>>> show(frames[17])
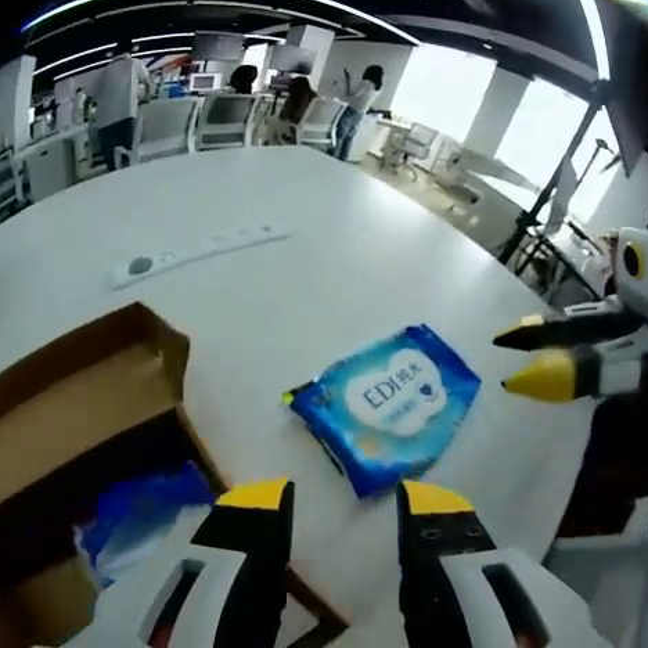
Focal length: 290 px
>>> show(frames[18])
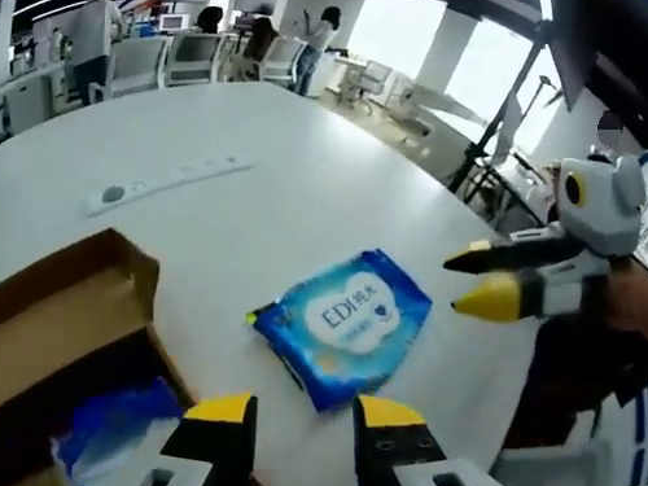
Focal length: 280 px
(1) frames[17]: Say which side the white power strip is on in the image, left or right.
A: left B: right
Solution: A: left
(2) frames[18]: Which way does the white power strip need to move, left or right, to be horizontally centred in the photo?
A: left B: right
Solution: B: right
